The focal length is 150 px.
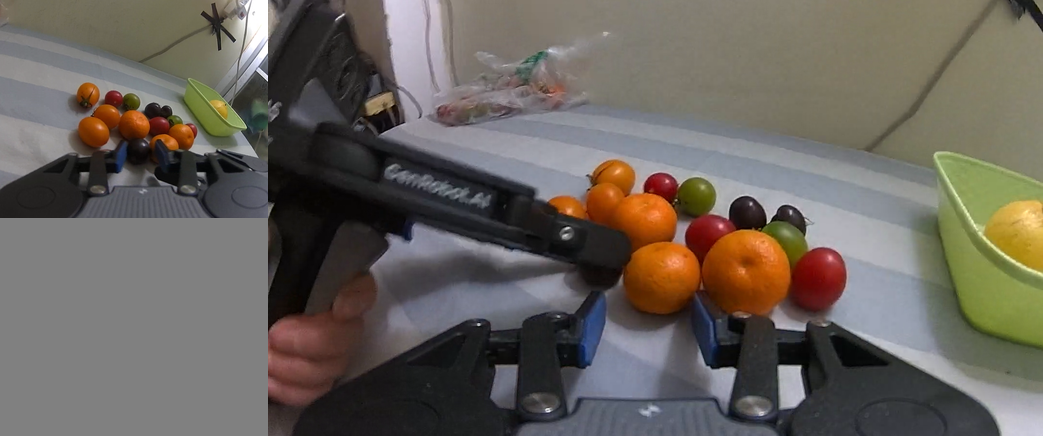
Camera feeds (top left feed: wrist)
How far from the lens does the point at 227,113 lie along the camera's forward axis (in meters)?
0.321

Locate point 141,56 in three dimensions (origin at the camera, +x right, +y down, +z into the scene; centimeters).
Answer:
(2.3, -16.6, 47.0)

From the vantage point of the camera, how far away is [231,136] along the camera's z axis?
37.6cm

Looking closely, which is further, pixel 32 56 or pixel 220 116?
pixel 220 116

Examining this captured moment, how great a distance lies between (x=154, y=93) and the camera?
13.06 inches

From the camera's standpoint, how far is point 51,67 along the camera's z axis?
0.220m

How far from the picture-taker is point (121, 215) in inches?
1.79

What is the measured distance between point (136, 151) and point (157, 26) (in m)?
0.389

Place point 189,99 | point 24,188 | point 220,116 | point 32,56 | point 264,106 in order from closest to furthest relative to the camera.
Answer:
point 24,188, point 32,56, point 220,116, point 189,99, point 264,106

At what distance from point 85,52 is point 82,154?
0.270 metres

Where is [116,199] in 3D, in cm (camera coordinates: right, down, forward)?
(-0.8, 3.6, 5.4)

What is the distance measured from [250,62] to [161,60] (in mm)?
469

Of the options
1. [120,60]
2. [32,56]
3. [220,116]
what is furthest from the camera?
[120,60]

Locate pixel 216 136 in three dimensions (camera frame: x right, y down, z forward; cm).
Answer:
(18.9, 6.3, 31.3)

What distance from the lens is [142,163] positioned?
164mm

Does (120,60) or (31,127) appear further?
(120,60)

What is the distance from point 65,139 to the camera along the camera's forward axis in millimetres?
144

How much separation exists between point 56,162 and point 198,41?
21.74 inches

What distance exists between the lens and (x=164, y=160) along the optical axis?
0.107 metres

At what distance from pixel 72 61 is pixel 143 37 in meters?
0.246

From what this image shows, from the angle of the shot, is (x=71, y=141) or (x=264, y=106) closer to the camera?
(x=71, y=141)

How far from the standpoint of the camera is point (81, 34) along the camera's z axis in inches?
14.28

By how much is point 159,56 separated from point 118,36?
0.520 feet
